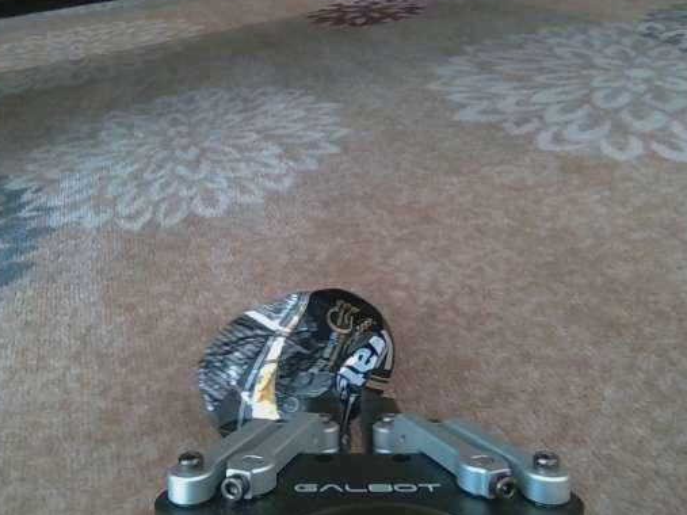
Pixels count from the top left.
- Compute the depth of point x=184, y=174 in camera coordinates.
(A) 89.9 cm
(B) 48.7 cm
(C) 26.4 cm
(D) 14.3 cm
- (B)
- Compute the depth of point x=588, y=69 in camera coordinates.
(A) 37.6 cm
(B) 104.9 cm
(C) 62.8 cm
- (C)
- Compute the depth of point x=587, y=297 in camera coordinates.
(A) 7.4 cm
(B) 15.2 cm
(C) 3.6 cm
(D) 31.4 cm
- (D)
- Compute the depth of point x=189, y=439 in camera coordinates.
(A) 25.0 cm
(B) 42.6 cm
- (A)
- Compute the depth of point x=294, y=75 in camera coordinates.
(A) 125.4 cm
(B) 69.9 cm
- (B)
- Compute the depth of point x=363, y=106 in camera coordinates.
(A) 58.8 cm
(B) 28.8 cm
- (A)
